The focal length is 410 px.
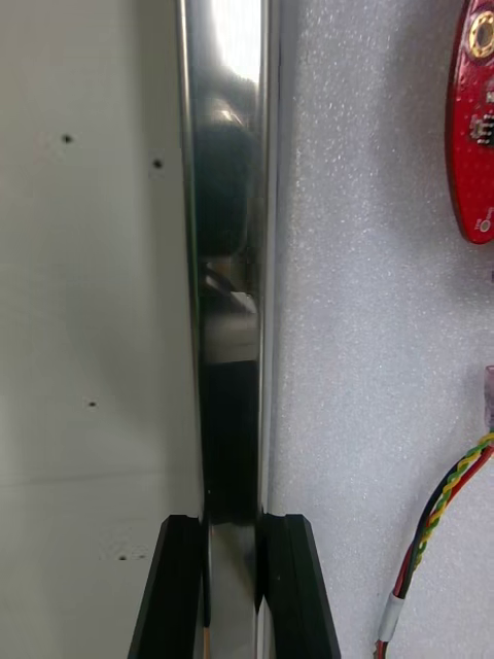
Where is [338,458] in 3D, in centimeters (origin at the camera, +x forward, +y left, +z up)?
(12.3, -3.0, -3.9)

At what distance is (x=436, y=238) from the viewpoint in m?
0.10

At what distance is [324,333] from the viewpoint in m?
0.10

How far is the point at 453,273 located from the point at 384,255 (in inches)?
0.78

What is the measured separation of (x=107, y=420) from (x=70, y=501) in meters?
0.03

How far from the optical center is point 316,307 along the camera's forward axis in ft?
0.34

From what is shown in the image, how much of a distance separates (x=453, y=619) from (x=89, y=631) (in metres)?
0.14

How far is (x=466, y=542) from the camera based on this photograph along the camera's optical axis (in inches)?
5.75

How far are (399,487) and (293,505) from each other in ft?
0.12

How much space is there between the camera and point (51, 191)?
0.278 ft

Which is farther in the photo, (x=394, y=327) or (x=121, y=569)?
(x=121, y=569)

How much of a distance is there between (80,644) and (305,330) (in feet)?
0.46

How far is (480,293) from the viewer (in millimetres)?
106

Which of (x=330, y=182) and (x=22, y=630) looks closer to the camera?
(x=330, y=182)

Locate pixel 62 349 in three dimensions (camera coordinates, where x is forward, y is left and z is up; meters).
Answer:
(0.099, 0.043, -0.005)

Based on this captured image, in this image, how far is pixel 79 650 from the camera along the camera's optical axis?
0.14 meters

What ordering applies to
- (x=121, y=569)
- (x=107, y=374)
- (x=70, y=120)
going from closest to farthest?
(x=70, y=120), (x=107, y=374), (x=121, y=569)

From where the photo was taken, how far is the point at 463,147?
0.291 feet

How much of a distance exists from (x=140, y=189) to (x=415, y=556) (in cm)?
14.9

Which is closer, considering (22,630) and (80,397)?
(80,397)

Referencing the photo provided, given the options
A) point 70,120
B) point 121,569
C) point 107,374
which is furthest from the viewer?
point 121,569

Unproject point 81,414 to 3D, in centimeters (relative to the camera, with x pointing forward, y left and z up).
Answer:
(10.6, 4.1, -2.2)

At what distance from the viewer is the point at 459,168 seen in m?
0.09
